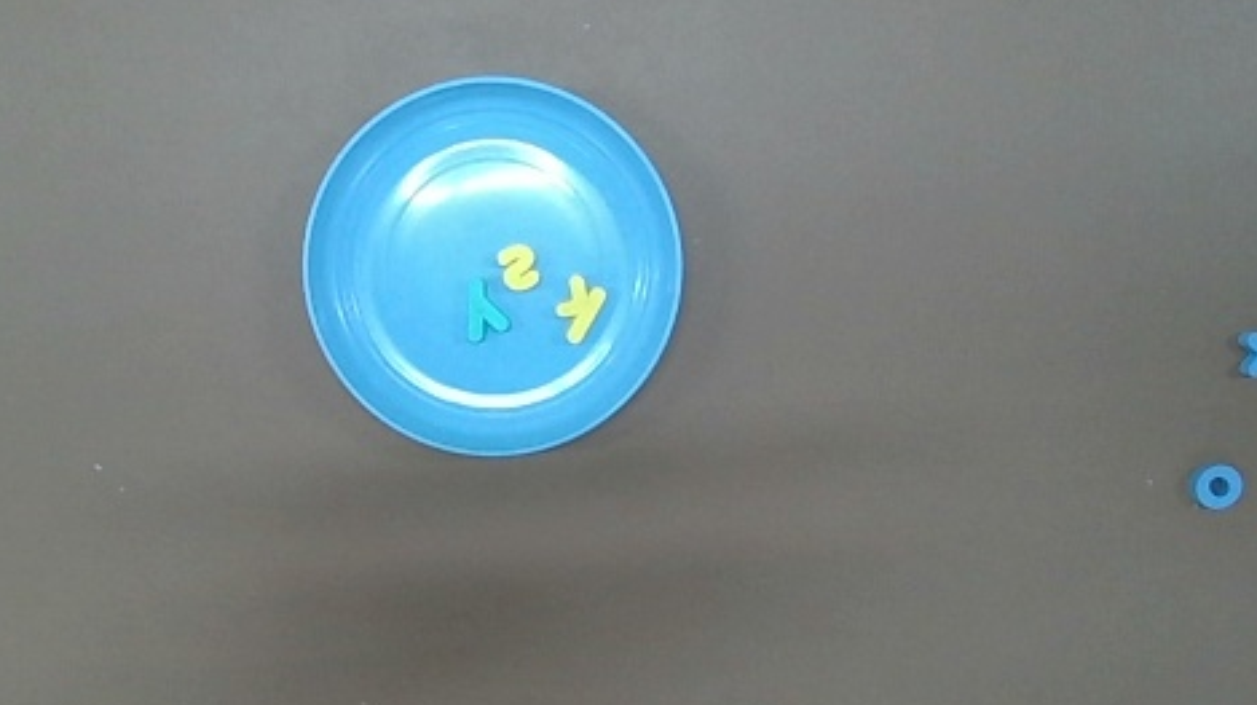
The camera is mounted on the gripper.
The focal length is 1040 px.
the blue plate depth value (centimetres) = 56.3
the blue plate width (real) (centimetres) = 20.0
